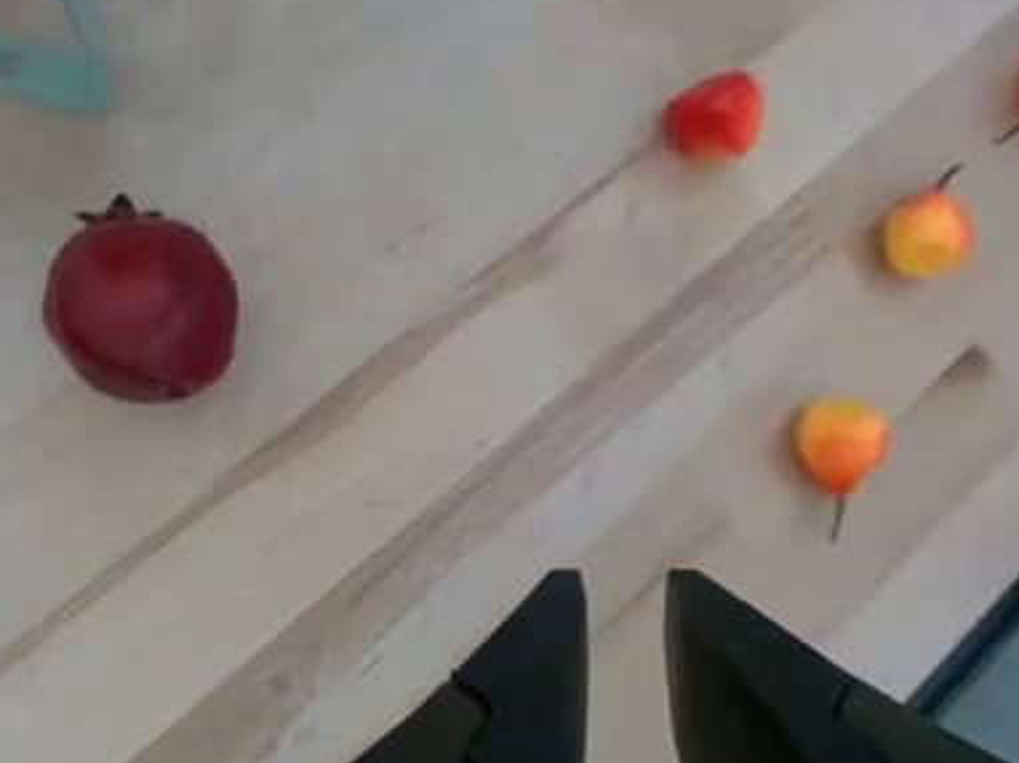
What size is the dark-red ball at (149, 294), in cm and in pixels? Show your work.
True size ≈ 4.8 cm
Endpoints: (102, 391), (185, 224)
Size in pixels = √((185 − 102)² + (391 − 224)²) = 186 px
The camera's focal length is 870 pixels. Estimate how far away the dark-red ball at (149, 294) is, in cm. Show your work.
Distance = focal length × true size ÷ size in pixels = 870 × 4.8 ÷ 186 = 22.5 cm
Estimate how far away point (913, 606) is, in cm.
34.7
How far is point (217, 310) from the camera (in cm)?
22.5
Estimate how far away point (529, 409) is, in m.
0.292
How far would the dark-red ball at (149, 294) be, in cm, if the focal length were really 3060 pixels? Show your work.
Distance = focal length × true size ÷ size in pixels = 3060 × 4.8 ÷ 186 = 79.0 cm
